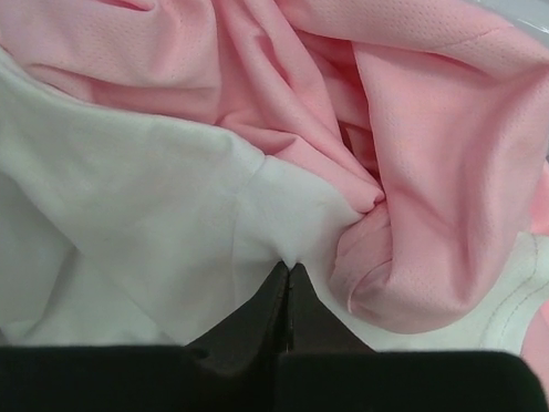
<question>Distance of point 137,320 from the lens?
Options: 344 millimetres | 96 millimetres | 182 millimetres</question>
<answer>182 millimetres</answer>
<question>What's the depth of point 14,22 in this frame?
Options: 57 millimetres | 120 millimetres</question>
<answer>120 millimetres</answer>
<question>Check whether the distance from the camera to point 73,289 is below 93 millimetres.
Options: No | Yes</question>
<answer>No</answer>
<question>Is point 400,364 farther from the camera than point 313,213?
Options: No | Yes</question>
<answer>No</answer>
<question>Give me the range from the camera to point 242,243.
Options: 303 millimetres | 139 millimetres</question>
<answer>139 millimetres</answer>
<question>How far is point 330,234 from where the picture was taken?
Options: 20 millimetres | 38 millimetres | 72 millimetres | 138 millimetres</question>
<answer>138 millimetres</answer>
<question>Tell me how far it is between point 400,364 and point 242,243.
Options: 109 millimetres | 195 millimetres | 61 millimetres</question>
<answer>109 millimetres</answer>
